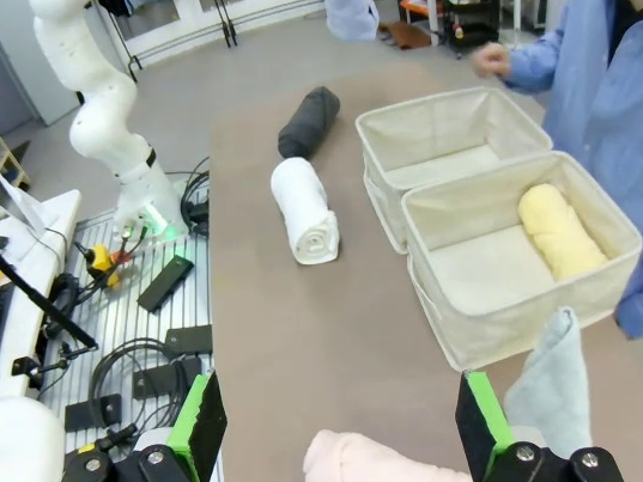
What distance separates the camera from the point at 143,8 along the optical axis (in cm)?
359.0

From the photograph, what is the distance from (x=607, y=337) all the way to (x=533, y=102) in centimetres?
229.8

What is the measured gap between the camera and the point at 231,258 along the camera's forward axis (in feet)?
2.537

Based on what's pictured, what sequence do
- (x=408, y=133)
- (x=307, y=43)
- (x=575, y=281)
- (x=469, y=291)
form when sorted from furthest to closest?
(x=307, y=43)
(x=408, y=133)
(x=469, y=291)
(x=575, y=281)

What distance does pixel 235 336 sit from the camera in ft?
2.171

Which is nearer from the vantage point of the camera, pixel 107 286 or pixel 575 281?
pixel 575 281

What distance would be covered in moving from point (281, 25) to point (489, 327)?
4187mm

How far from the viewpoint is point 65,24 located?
0.642 meters

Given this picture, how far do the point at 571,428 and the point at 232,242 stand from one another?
0.635 meters

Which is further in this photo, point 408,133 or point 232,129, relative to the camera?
point 232,129

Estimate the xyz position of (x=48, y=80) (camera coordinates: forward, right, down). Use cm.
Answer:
(353.9, -271.5, -163.1)

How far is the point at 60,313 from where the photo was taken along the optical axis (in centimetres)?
69.3

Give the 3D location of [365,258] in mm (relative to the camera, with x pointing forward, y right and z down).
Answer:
(711, 73, 29)

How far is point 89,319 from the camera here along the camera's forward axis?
3.105ft

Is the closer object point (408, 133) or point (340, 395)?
point (340, 395)

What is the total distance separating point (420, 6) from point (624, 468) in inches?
131.68

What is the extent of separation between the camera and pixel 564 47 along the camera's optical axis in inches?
24.68

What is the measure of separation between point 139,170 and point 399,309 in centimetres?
69.1

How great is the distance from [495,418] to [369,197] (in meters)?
0.714

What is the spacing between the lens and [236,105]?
9.712 feet

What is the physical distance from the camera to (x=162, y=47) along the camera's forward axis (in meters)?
3.940

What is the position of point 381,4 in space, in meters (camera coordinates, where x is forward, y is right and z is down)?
(3.858, 0.576, -2.359)

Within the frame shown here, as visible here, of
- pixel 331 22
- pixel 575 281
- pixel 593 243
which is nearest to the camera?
pixel 575 281
